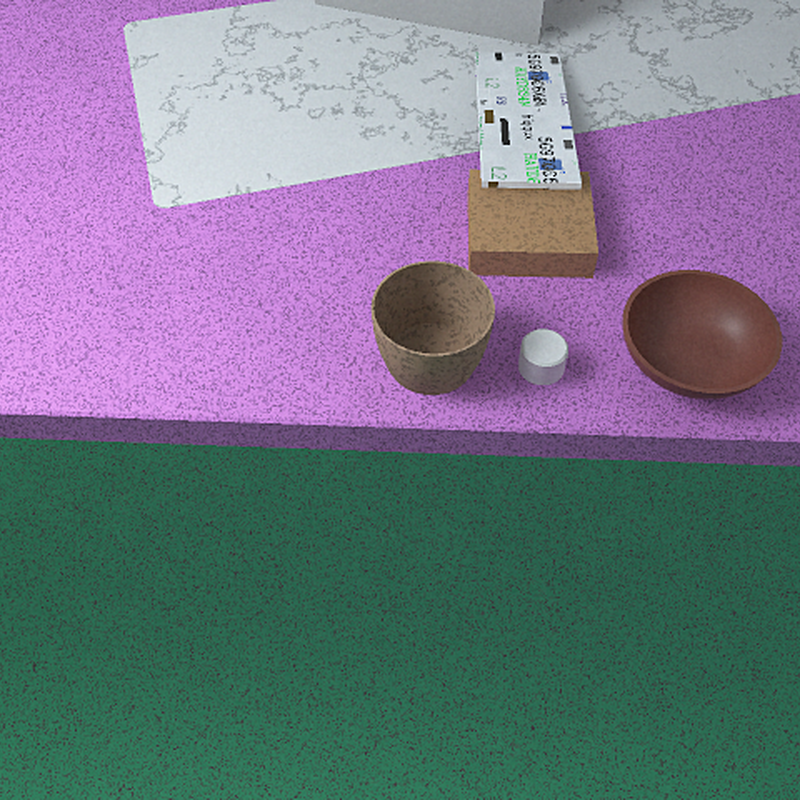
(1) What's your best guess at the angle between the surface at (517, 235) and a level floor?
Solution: 0°
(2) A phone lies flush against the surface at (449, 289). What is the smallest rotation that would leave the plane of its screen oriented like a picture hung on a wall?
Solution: 7°
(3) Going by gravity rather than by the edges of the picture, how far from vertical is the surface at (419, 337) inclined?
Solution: 90°
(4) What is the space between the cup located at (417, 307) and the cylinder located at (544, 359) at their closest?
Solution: 1.9 centimeters
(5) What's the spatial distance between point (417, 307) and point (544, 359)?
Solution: 8.2 centimeters
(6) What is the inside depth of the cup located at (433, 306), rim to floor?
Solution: 4.5 centimeters
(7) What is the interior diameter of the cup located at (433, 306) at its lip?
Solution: 6.4 centimeters
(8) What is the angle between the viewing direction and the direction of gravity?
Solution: 35°
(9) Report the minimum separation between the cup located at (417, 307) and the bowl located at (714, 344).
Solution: 7.4 centimeters
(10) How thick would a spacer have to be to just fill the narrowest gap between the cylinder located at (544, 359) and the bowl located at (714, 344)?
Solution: 3.1 centimeters
